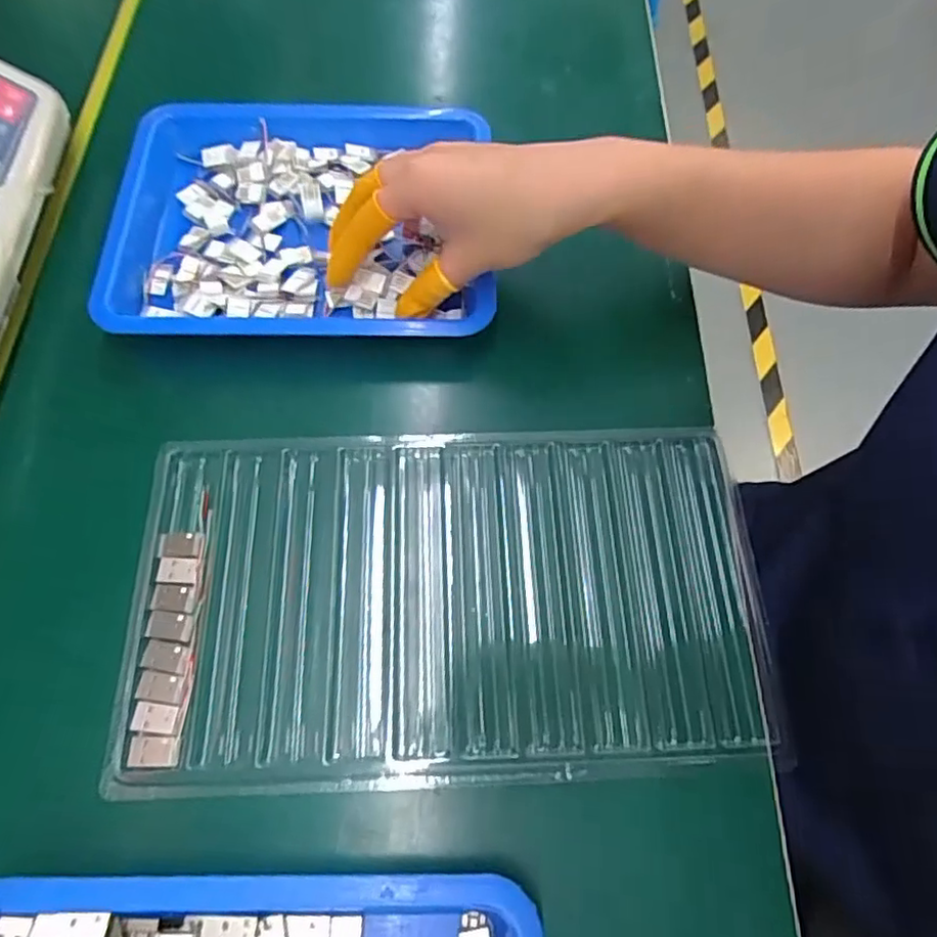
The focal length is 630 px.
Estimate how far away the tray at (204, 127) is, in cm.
37.7
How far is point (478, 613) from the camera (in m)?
0.295
